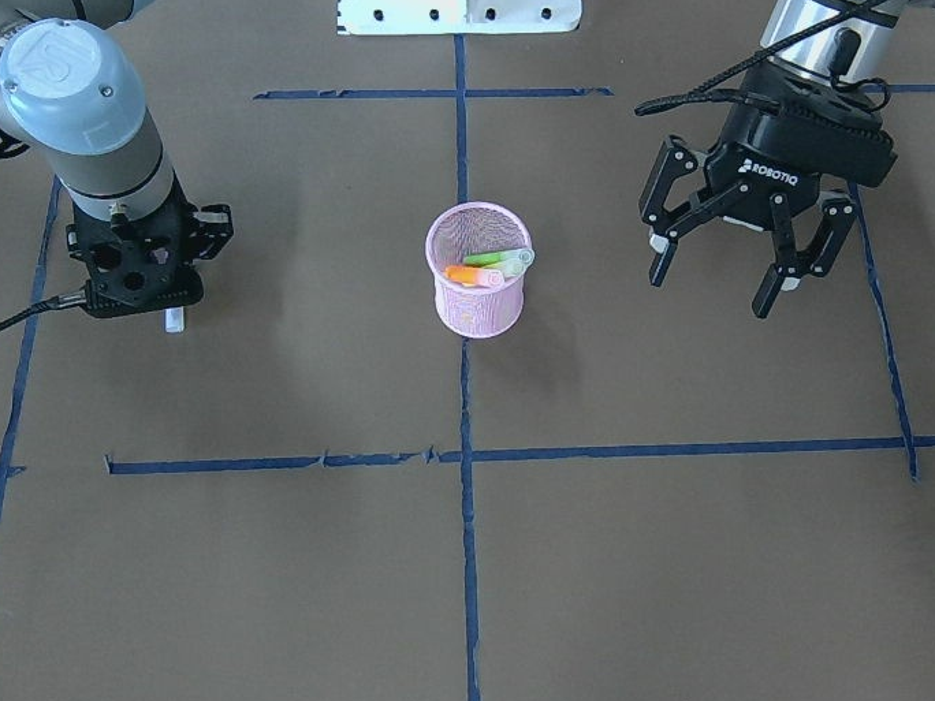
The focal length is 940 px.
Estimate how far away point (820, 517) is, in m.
0.823
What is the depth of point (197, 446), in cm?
82.4
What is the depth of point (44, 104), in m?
0.567
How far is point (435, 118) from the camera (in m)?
0.978
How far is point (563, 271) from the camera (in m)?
0.915
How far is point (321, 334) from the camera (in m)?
0.879
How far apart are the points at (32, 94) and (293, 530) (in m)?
0.401
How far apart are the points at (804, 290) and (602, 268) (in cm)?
19.8
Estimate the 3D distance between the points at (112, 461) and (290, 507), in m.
0.162
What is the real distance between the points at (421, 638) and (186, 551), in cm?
21.0
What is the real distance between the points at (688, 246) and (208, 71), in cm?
53.4
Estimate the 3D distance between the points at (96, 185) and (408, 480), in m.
0.343
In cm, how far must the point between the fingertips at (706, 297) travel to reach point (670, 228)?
6.7
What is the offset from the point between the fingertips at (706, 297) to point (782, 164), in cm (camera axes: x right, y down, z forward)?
3.4, -8.2, -8.4
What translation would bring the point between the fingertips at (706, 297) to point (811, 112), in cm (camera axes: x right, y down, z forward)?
3.1, -9.8, -15.7
